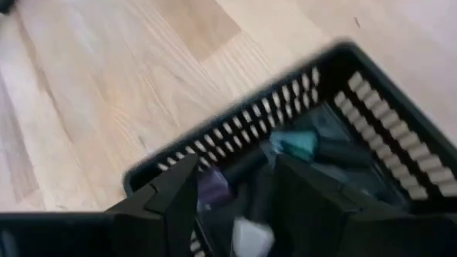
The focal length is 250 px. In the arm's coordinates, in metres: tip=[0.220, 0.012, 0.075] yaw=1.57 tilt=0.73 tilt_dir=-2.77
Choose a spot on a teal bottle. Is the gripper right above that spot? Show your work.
Teal bottle: at (295, 143)
Spot straight below the gripper: (258, 175)
Gap right in the picture ≈ 0.027 m
Gap up in the picture ≈ 0.020 m
Picture right, in the arm's axes = (cos(yaw), sin(yaw)) = (cos(1.57), sin(1.57)) = (0.001, 1.000)
Picture up, in the arm's axes = (-sin(yaw), cos(yaw)) = (-1.000, 0.001)
Move = gap right × picture right + gap up × picture up = 0.027 × (0.001, 1.000) + 0.020 × (-1.000, 0.001) = (-0.020, 0.027) m
Goal = tip + move = (0.220, 0.012) + (-0.020, 0.027) = (0.200, 0.039) m
Length of the move = √((-0.020)² + 0.027²) = 0.034 m
Lined up (within 0.02 m)? 0.034 ≥ 0.02, so no
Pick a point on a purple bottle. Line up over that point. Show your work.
Purple bottle: at (211, 187)
Spot straight below the gripper: (258, 175)
Gap right in the picture ≈ -0.028 m
Gap up in the picture ≈ -0.009 m
Picture right, in the arm's axes = (cos(yaw), sin(yaw)) = (cos(1.57), sin(1.57)) = (0.001, 1.000)
Picture up, in the arm's axes = (-sin(yaw), cos(yaw)) = (-1.000, 0.001)
Move = gap right × picture right + gap up × picture up = -0.028 × (0.001, 1.000) + (-0.009) × (-1.000, 0.001) = (0.009, -0.028) m
Goal = tip + move = (0.220, 0.012) + (0.009, -0.028) = (0.229, -0.016) m
Length of the move = √(0.009² + (-0.028)²) = 0.029 m
Lined up already (within 0.02 m)? 0.029 ≥ 0.02, so no
